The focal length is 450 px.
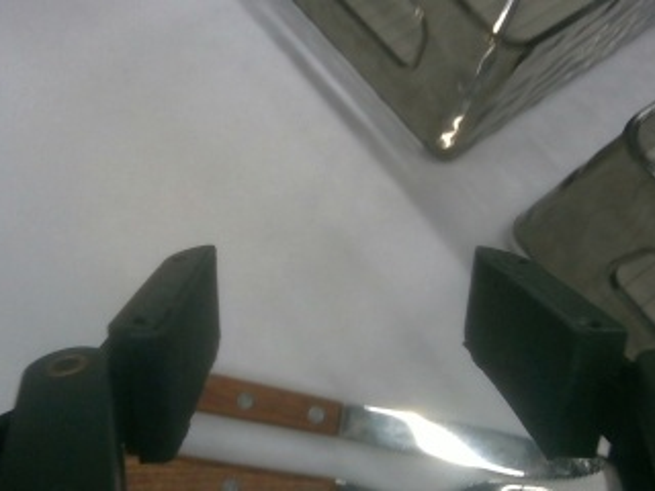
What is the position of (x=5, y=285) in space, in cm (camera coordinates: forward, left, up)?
(18.2, 13.8, -1.7)

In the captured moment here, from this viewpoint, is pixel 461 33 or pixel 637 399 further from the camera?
pixel 461 33

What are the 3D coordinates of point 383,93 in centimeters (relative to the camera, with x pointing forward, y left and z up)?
(21.9, -2.7, 7.4)

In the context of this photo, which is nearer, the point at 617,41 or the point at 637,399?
the point at 637,399

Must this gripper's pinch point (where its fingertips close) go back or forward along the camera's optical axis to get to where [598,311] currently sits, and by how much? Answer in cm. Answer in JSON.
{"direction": "back", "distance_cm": 3.8}

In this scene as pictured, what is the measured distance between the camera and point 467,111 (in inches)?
7.15

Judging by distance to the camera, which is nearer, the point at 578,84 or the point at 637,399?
the point at 637,399

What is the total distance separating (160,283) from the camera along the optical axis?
0.08 meters

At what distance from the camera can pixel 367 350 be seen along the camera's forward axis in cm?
18.6

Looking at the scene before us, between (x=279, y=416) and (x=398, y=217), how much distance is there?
0.10 meters

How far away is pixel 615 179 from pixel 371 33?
117 mm

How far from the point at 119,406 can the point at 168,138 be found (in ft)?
0.57

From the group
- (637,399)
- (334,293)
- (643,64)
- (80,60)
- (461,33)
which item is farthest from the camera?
(643,64)

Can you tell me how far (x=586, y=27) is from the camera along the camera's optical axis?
6.50 inches

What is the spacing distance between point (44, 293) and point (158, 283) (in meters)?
0.14

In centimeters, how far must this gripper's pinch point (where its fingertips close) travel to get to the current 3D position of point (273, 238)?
9.0

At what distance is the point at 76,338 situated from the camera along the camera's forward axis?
17.7 cm

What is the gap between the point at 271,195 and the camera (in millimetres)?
205

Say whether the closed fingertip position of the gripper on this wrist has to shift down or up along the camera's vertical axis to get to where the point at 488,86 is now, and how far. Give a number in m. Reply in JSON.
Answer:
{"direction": "up", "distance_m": 0.065}

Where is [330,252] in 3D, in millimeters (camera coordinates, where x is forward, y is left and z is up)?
(198, -1, -3)

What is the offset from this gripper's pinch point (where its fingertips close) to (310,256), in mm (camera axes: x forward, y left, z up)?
(84, 10, 2)

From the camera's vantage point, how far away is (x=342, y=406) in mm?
170

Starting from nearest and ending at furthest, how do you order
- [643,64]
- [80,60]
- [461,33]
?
[461,33], [80,60], [643,64]

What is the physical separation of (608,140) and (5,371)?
0.29 metres

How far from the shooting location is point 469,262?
0.20 m

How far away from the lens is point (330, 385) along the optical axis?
0.589 feet

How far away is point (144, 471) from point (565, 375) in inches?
5.67
